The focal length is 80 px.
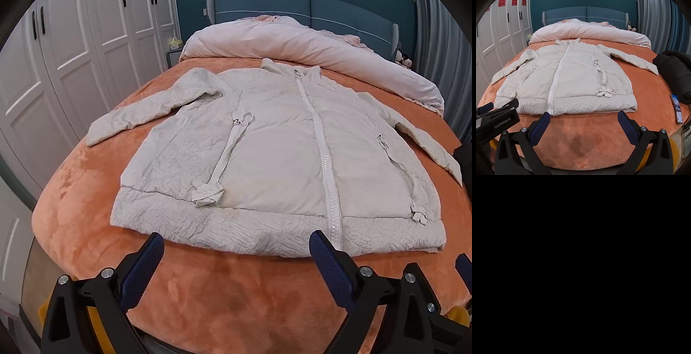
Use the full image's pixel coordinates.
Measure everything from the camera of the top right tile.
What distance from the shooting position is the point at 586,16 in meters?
1.231

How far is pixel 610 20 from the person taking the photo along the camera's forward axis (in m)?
1.238

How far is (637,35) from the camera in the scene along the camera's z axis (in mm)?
756

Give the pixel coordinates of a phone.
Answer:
[677, 110]

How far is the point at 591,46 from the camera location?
548mm

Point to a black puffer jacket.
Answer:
(674, 75)

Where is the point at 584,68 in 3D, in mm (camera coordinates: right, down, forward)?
(4, -73, 301)

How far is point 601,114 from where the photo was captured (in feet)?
0.698

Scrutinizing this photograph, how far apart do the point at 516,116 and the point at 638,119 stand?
0.280 metres

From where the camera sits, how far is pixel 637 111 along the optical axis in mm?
210

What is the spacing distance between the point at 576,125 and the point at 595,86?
11.6 centimetres

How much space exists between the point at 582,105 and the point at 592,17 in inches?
70.88

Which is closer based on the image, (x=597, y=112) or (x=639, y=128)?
(x=639, y=128)

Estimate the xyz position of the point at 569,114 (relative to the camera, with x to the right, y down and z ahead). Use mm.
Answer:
(-36, 72, 212)

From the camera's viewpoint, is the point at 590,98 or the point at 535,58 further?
the point at 535,58

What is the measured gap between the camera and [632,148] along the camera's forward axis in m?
0.136

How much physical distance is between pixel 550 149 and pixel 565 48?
56.6 centimetres

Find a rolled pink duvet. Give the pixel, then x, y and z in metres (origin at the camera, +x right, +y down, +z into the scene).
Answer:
(590, 33), at (0.076, -0.587, 0.762)

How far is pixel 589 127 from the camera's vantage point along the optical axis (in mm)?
188

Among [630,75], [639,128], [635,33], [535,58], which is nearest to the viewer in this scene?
[639,128]
